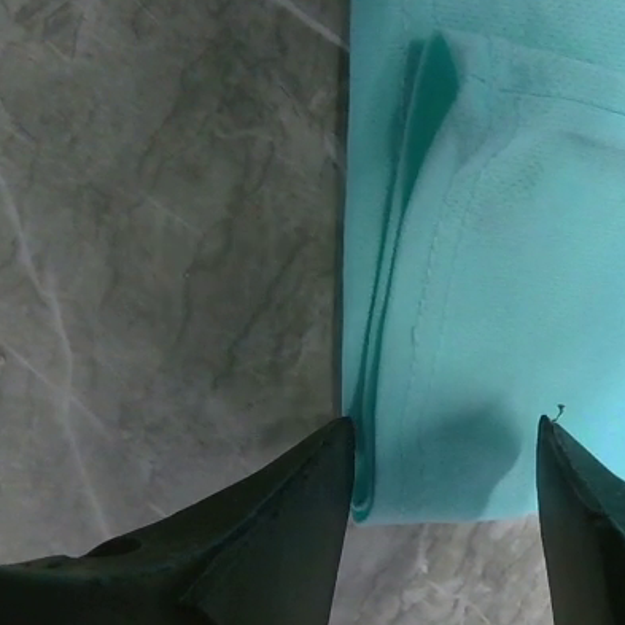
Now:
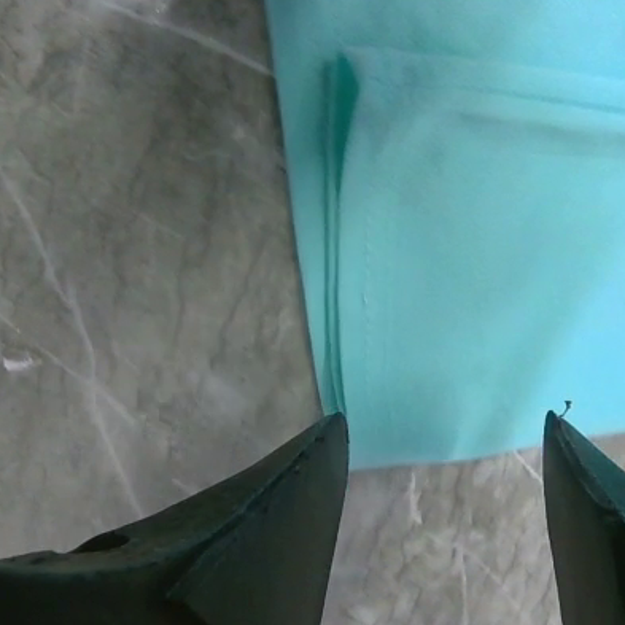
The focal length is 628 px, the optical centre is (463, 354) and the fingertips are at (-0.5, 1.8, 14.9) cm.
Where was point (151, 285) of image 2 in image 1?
[153, 285]
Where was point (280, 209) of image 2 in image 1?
[325, 212]
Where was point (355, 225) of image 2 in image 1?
[418, 247]
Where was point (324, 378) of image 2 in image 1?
[351, 413]
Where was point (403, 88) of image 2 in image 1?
[509, 93]
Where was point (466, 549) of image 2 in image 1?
[470, 601]
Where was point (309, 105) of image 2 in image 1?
[385, 92]
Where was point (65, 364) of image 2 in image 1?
[35, 368]
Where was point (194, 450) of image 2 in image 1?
[181, 477]
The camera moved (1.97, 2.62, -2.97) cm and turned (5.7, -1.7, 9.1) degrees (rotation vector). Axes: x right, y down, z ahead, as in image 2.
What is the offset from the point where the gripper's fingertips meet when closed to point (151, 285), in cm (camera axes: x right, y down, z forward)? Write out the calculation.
Match in image 1: (153, 285)
Lens distortion: small
Corrected for the turn = (153, 285) rotated by (-5.7, 1.7, -9.1) degrees = (174, 396)
Disparity in y = 396 - 285 = 111 px
Pixels from centre = 396 - 354 = 42 px
Depth = (focal length * move down - pixels from centre * move ahead) / disparity = (628 * 2.62 - 42 * (-2.97)) / 111 = (1645.36 - (-124.74)) / 111 = 1770.1 / 111 = 15.9 cm
Right of the camera = (x - centre x) * depth / focal length = (151 - 463) * 15.9 / 628 = -7.9 cm
Down from the camera = (y - centre y) * depth / focal length = (285 - 354) * 15.9 / 628 = -1.7 cm
Offset = (right, down, depth) - fingertips = (-7.9, -1.7, 15.9) - (-0.5, 1.8, 14.9) = (-7.4, -3.5, 1.0) cm
Is that point where the fingertips would close? no
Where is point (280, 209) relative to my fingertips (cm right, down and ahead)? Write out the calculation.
Match in image 1: (325, 212)
Lens distortion: small
Corrected for the turn = (325, 212) rotated by (-5.7, 1.7, -9.1) degrees = (331, 298)
Disparity in y = 298 - 209 = 89 px
Pixels from centre = 298 - 354 = -56 px
Depth = (focal length * move down - pixels from centre * move ahead) / disparity = (628 * 2.62 - (-56) * (-2.97)) / 89 = (1645.36 - 166.32) / 89 = 1479.04 / 89 = 16.6 cm
Right of the camera = (x - centre x) * depth / focal length = (280 - 463) * 16.6 / 628 = -4.8 cm
Down from the camera = (y - centre y) * depth / focal length = (209 - 354) * 16.6 / 628 = -3.8 cm
Offset = (right, down, depth) - fingertips = (-4.8, -3.8, 16.6) - (-0.5, 1.8, 14.9) = (-4.3, -5.6, 1.7) cm
Is that point where the fingertips would close? no
